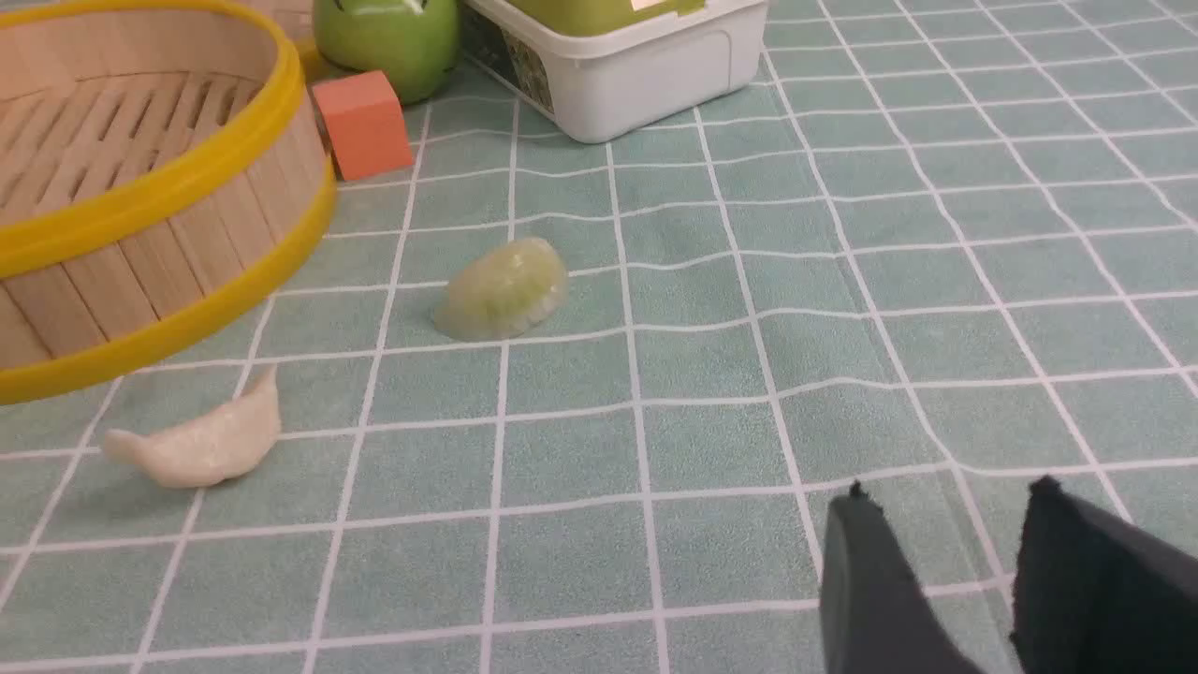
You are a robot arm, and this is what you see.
To fit around the glossy pale dumpling at column 505, row 293, the fingers should spread 3.2 cm.
Measured along its longest side, the glossy pale dumpling at column 505, row 293 is about 5.4 cm.
The glossy pale dumpling at column 505, row 293 lies at roughly 31.9 cm from the camera.
